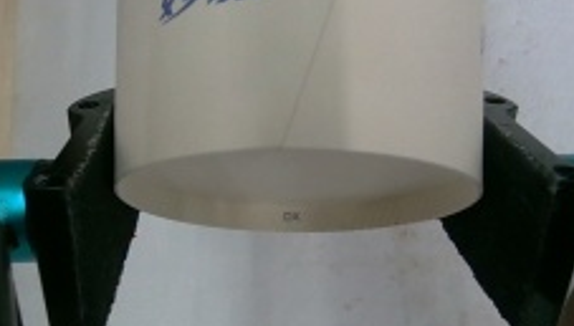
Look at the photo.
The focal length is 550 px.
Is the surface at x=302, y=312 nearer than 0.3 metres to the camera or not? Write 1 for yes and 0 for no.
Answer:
1
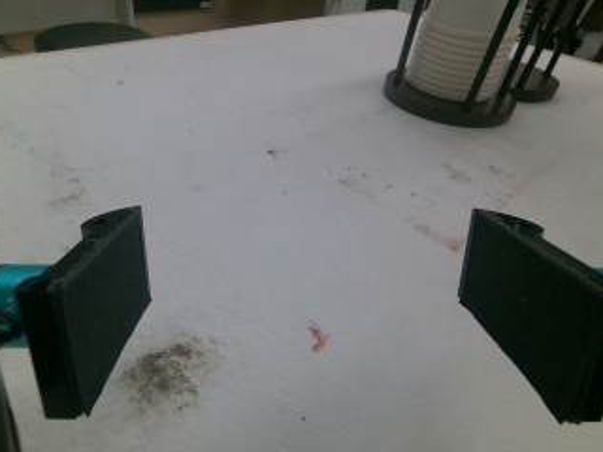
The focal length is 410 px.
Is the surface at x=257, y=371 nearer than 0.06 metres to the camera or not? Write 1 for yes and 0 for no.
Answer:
0
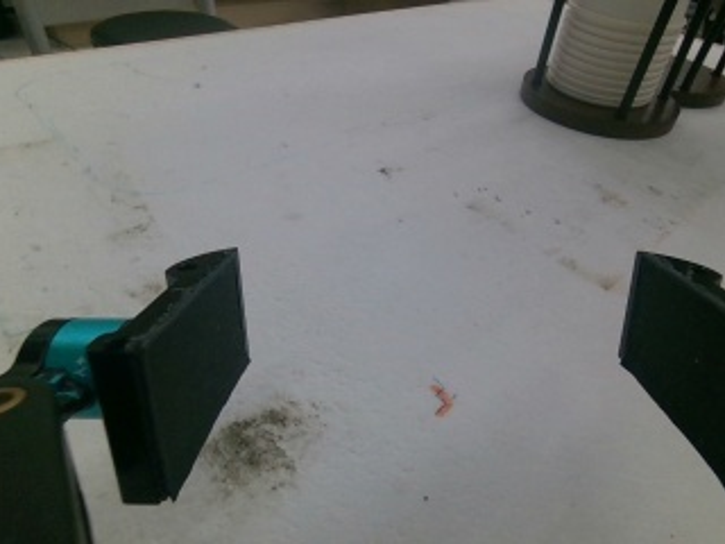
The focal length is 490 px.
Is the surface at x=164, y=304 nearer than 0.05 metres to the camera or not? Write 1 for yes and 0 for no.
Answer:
0
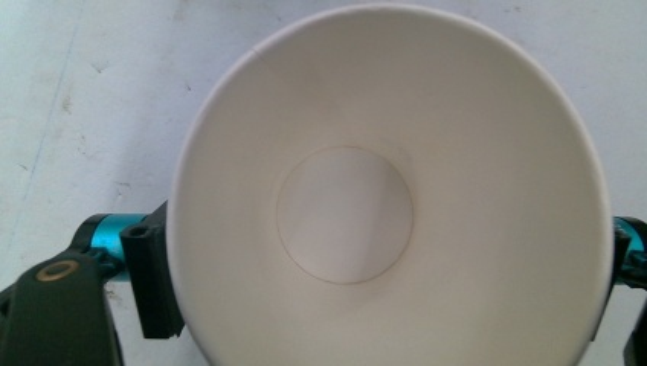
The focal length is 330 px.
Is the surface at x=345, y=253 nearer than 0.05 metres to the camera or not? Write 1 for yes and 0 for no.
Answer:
0
